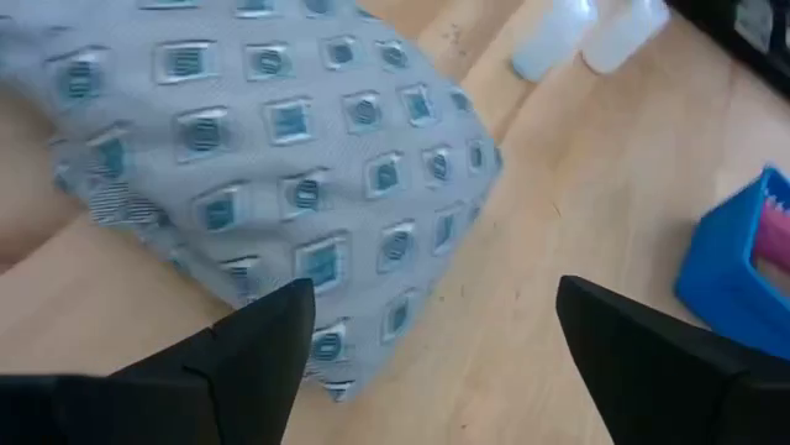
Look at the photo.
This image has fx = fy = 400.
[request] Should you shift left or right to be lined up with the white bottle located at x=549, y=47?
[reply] right
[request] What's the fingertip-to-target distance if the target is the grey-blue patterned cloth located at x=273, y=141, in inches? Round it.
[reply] 4 in
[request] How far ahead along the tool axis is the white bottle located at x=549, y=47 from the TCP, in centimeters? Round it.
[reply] 23 cm
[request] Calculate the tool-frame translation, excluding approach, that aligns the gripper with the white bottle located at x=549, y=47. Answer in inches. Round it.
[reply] 4 in to the right and 3 in up
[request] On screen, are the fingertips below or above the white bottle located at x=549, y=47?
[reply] below
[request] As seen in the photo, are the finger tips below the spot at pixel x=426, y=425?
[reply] no
